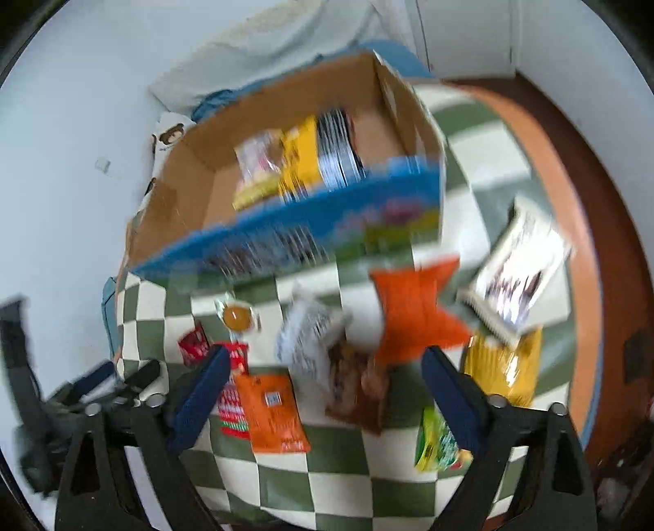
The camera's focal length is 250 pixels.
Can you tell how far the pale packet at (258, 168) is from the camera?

Around 33.8 cm

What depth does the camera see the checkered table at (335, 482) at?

Around 21.8 cm

